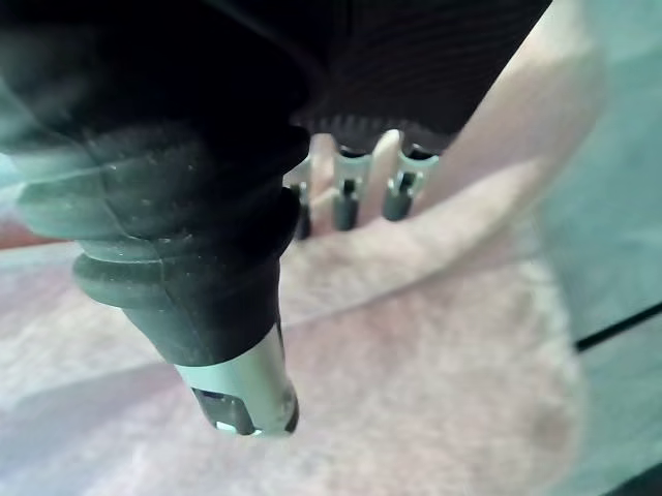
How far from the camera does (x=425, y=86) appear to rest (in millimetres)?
73

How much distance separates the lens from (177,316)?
62 millimetres

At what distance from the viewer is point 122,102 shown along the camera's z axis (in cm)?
3.9

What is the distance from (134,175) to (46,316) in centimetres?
22.2

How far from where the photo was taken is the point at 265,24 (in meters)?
0.047

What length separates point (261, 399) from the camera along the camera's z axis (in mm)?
91

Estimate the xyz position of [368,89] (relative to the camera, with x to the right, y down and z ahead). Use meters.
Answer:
(0.010, -0.039, 0.070)

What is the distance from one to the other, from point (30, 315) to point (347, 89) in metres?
0.244

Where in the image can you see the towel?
[444,361]

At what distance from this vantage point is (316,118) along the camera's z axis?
0.252 ft

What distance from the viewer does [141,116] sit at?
0.041 m

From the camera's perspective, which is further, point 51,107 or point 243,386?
point 243,386

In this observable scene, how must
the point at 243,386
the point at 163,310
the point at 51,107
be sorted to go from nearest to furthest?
1. the point at 51,107
2. the point at 163,310
3. the point at 243,386

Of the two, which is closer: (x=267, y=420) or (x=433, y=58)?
(x=433, y=58)

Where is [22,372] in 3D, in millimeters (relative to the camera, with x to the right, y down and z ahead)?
(-200, 74, 206)

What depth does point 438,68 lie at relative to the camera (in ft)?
0.219

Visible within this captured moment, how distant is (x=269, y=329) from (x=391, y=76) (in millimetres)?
65
